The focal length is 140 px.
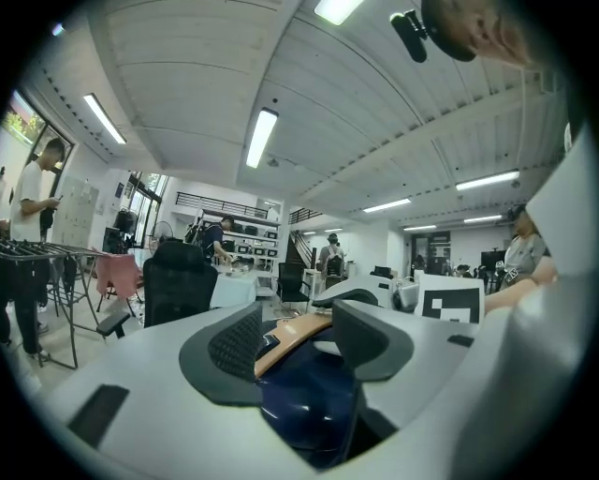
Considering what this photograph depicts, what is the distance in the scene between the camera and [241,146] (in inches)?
79.30

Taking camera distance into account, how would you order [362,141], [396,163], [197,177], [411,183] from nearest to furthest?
[362,141]
[396,163]
[411,183]
[197,177]

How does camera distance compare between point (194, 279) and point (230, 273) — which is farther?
point (230, 273)

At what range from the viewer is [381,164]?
211.2 cm

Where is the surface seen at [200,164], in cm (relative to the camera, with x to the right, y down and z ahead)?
(-209.5, -151.3, 250.5)

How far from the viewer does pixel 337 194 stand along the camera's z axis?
3531mm

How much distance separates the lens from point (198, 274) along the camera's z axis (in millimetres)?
816

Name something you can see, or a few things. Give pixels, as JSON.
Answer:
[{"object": "tan handle", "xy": [284, 341]}, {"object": "blue lid", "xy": [314, 398]}]

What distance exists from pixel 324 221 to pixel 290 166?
9.492ft

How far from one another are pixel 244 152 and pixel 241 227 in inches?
59.28

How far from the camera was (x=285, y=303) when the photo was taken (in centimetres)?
281.0

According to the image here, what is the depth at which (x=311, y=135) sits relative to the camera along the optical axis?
177.5 centimetres

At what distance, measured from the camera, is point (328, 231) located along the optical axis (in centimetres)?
550.9

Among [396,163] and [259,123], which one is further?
[396,163]

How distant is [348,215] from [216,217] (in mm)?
3887

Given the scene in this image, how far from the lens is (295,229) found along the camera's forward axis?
19.840 ft

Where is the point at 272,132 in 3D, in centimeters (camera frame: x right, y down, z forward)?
(-36.7, -147.8, 176.9)

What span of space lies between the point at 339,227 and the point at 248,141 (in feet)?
14.834
